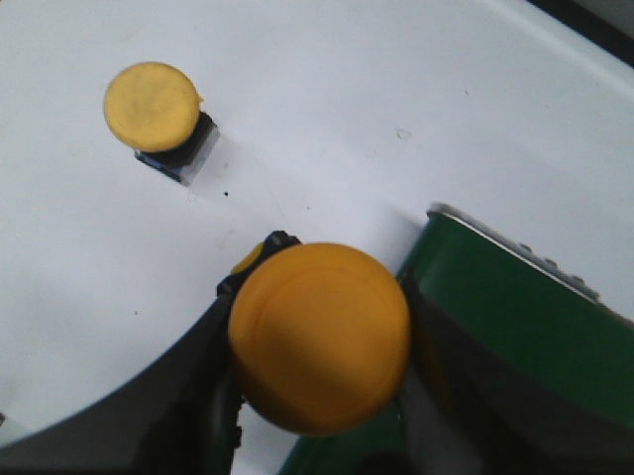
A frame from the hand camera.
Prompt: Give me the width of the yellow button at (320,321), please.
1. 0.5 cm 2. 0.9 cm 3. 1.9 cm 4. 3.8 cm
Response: 4

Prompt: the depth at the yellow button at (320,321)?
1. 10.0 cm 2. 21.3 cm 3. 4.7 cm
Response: 1

